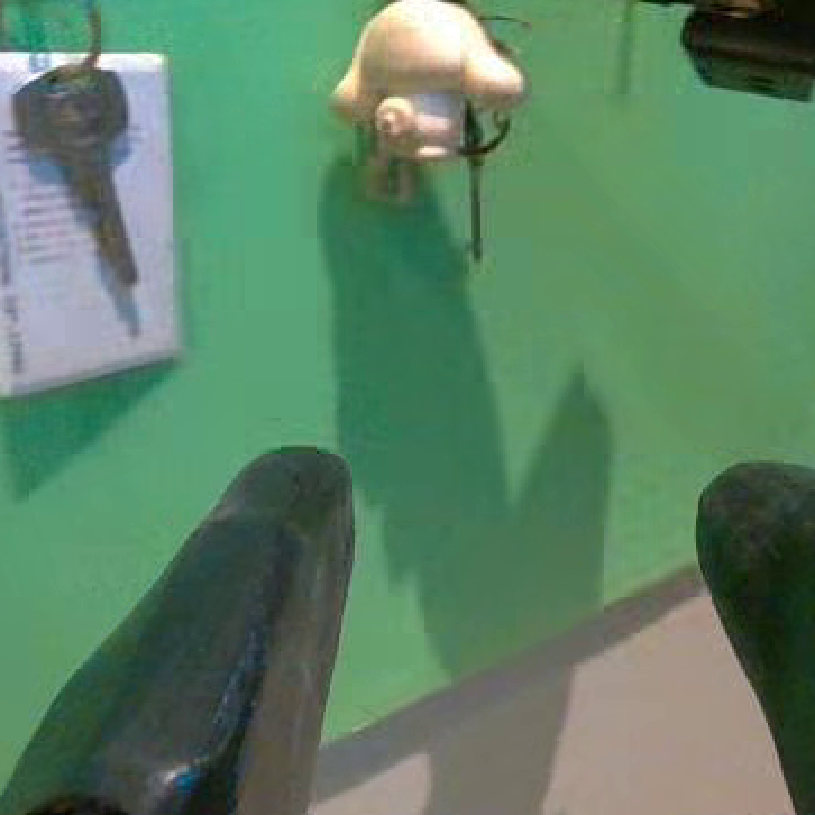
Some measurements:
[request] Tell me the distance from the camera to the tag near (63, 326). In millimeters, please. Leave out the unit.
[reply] 233
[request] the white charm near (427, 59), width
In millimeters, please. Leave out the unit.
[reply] 37
